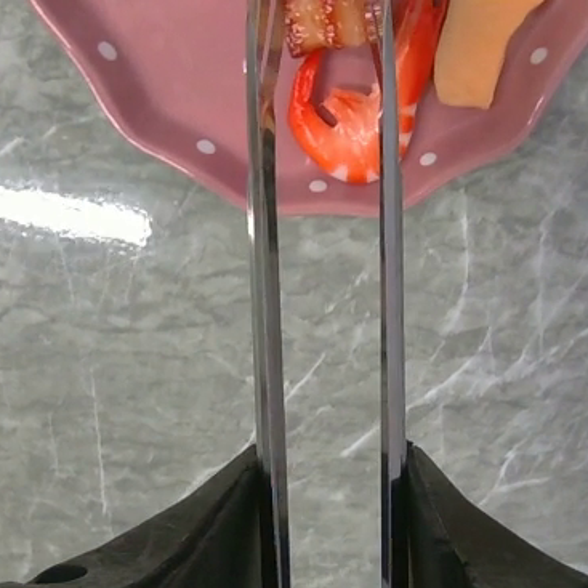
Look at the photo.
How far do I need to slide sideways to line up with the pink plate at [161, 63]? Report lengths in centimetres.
For the pink plate at [161, 63]: 6.6 centimetres left.

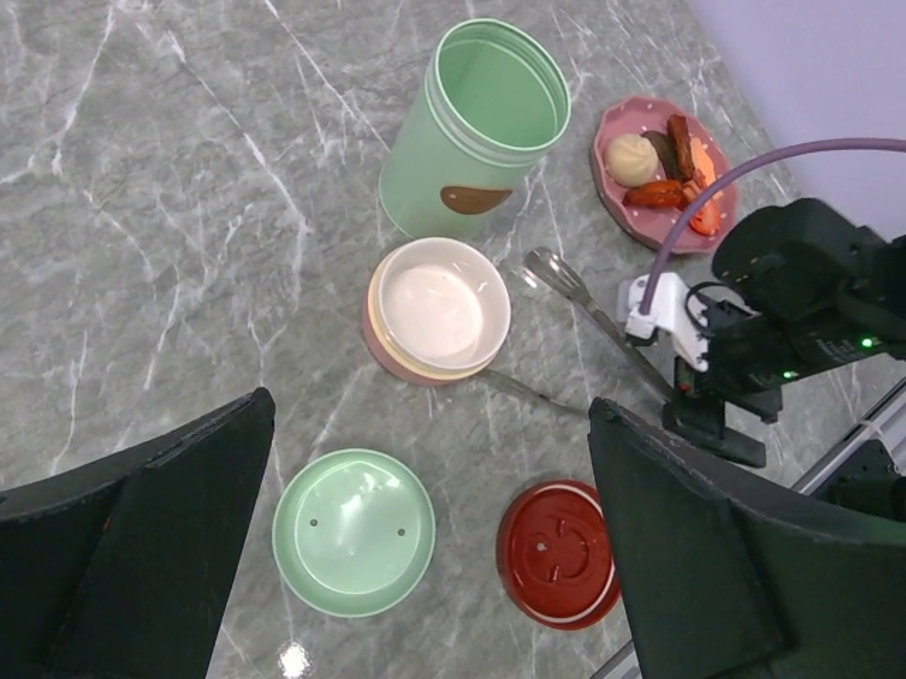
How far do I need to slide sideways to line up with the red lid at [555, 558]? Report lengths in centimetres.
For the red lid at [555, 558]: 9.2 centimetres right.

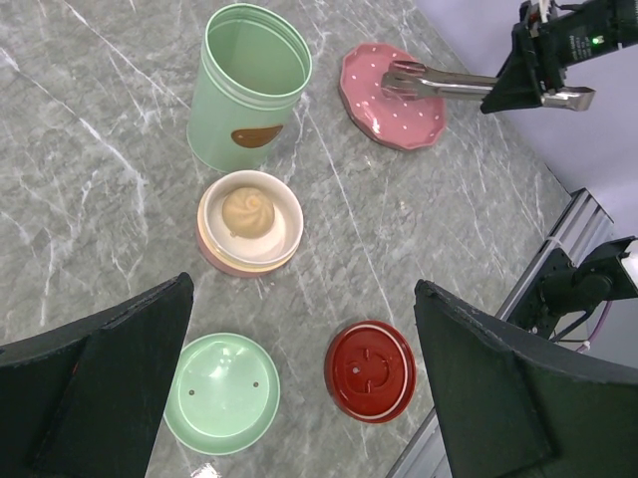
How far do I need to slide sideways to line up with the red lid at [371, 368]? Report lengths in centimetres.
For the red lid at [371, 368]: 7.0 centimetres right.

